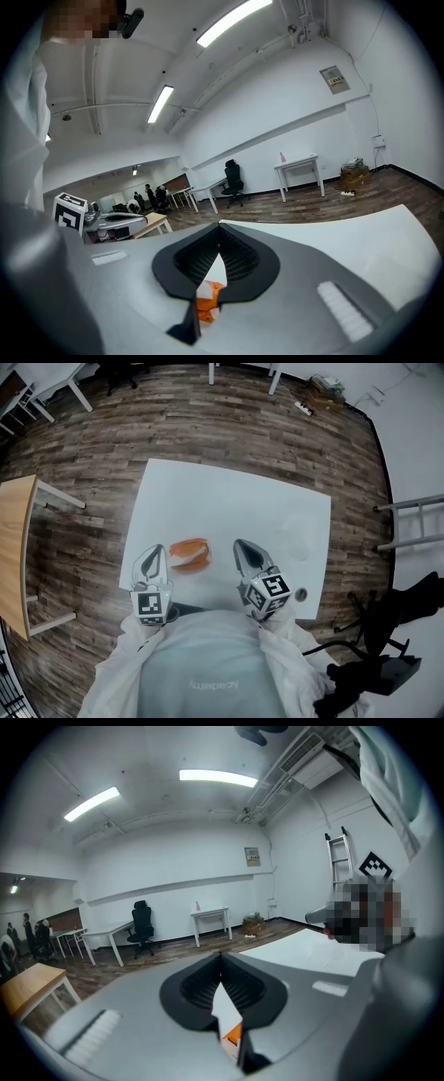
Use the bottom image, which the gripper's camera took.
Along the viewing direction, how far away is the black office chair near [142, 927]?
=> 1.948 m
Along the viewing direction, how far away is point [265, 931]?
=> 2.222 m
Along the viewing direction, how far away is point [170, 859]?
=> 2.061 m
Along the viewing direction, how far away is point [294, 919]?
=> 2.229 m
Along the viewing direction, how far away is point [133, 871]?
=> 1.895 m
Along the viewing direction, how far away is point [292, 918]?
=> 2.237 m
